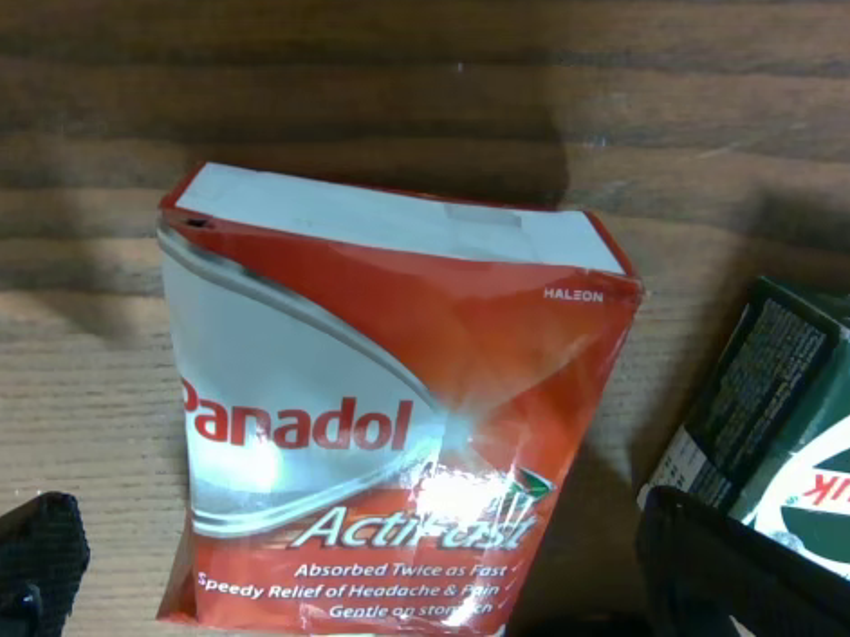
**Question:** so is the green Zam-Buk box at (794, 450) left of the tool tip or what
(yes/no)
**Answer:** No.

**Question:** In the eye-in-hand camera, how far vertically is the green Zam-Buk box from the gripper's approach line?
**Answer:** I'd say 0.2 cm up.

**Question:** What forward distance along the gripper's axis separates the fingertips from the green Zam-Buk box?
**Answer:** 1.5 cm or so.

